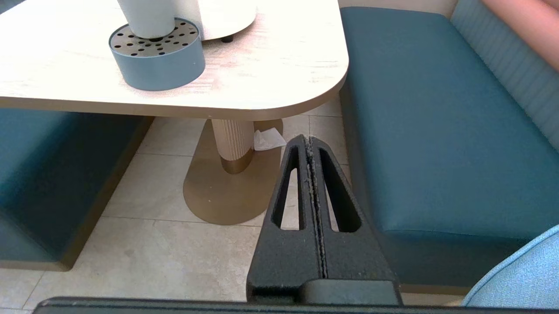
**Question:** How far is the tray located at (157, 57) located from the cup located at (146, 19) in millimetres? A rough figure will do.
**Answer:** about 62 mm

**Question:** Tell me how far into the scene point (403, 22) sits, measured from the camera. Answer in millimetres. A rough figure will do.
**Answer:** about 1230 mm

**Question:** How far is the cup located at (146, 19) from me, looking through this camera in millimetres? A rough figure will do.
**Answer:** about 362 mm

**Question:** Is the tray located at (157, 57) at less than 160 mm from the camera?
**Answer:** no

